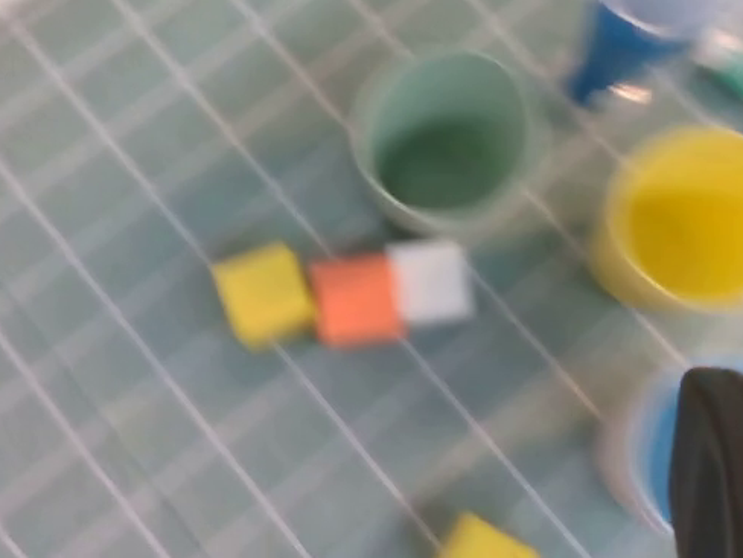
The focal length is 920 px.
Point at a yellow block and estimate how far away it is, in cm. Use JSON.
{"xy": [264, 291], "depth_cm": 41.6}
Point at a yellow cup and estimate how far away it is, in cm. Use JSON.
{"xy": [701, 229], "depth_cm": 44.7}
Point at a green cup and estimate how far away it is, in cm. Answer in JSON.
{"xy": [446, 124], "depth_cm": 46.0}
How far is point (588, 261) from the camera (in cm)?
46.5
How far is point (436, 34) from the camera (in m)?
0.506
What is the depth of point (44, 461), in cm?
43.2
